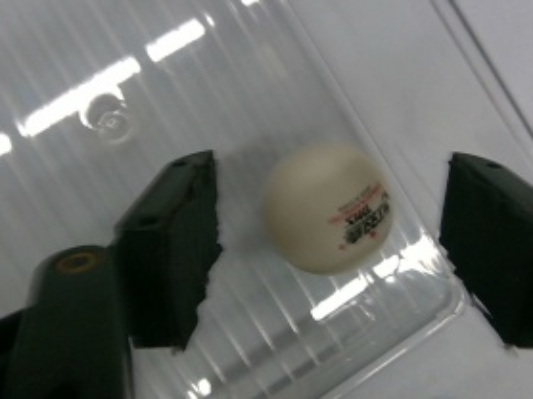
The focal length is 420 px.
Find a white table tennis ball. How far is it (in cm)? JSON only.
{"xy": [328, 210], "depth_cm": 12.5}
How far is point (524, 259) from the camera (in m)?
0.07
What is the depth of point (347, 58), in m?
0.16
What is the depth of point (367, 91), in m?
0.16
